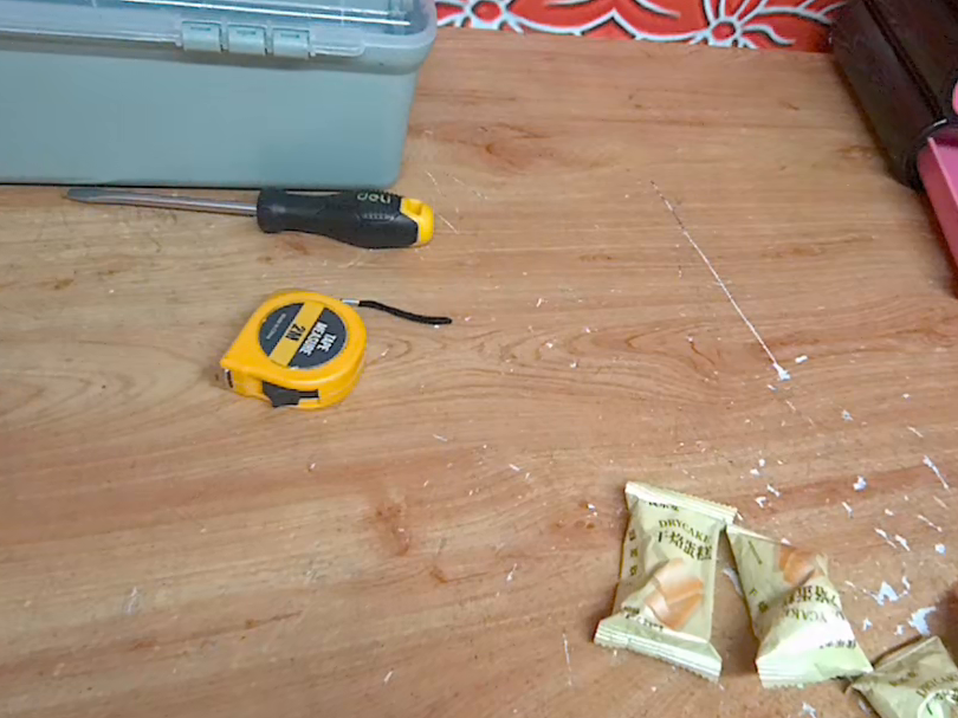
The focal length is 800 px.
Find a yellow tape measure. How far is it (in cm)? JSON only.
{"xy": [298, 351], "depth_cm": 38.2}
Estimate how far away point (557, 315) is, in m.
0.464
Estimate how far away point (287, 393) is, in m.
0.375
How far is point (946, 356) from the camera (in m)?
0.516
